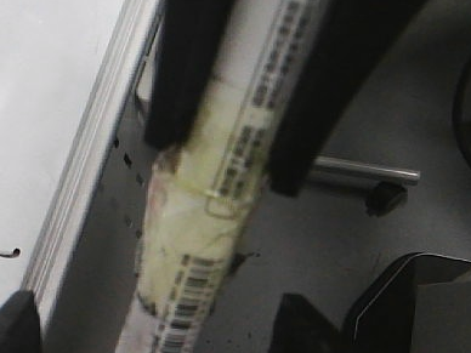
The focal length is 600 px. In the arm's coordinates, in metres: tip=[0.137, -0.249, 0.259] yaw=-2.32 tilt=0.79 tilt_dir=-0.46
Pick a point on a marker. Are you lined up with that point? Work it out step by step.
Marker: pixel (211, 189)
Going straight down, the gripper lands at: (154, 335)
Error right in the picture ≈ 0.018 m
Error up in the picture ≈ 0.018 m
Picture right, in the arm's axes = (cos(yaw), sin(yaw)) = (cos(-2.32), sin(-2.32)) = (-0.681, -0.732)
Picture up, in the arm's axes = (-sin(yaw), cos(yaw)) = (0.732, -0.681)
Move = error right × picture right + error up × picture up = 0.018 × (-0.681, -0.732) + 0.018 × (0.732, -0.681) = (0.001, -0.025) m
Goal = tip + move = (0.137, -0.249) + (0.001, -0.025) = (0.138, -0.274) m
Length of the move = √(0.001² + (-0.025)²) = 0.025 m
Lined up (within 0.02 m)? 0.025 ≥ 0.02, so no
